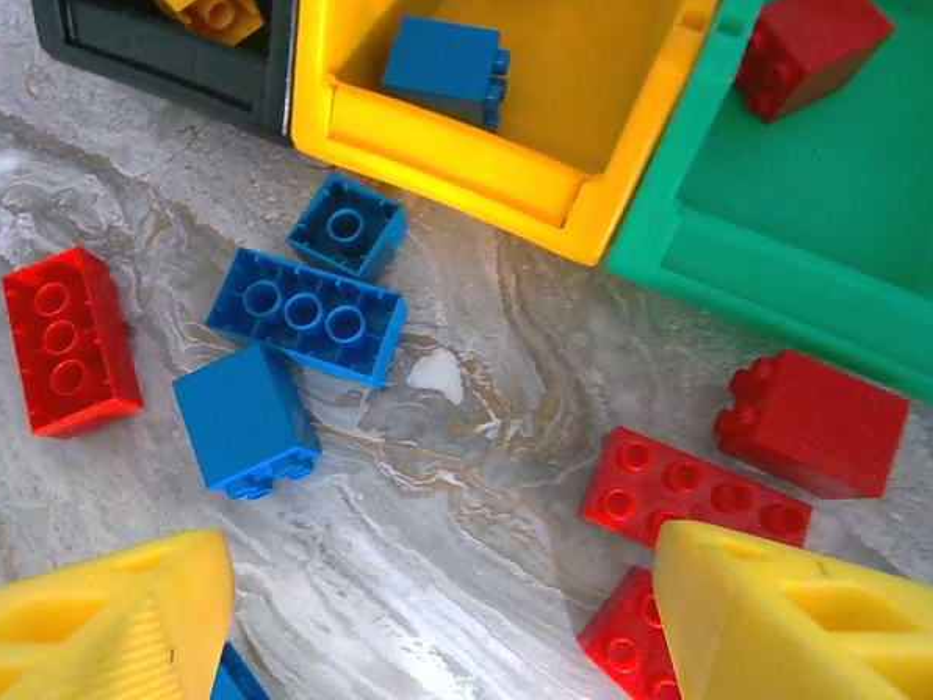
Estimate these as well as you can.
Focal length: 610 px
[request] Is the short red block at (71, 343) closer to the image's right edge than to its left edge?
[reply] No
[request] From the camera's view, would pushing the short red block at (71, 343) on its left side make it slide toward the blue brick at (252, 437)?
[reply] Yes
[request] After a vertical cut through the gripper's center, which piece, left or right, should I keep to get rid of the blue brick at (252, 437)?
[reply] Right
